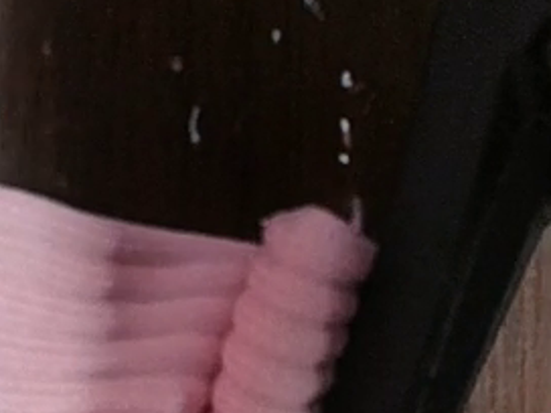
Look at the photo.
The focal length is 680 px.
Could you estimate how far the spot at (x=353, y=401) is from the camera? That's 7.8 centimeters.
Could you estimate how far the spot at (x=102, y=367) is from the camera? That's 7.2 centimeters.
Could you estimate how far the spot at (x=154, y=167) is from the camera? That's 8.8 centimeters.
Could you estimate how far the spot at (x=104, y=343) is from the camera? That's 7.3 centimeters.
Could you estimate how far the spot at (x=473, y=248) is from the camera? That's 7.9 centimeters.
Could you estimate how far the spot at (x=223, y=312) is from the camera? That's 8.0 centimeters.
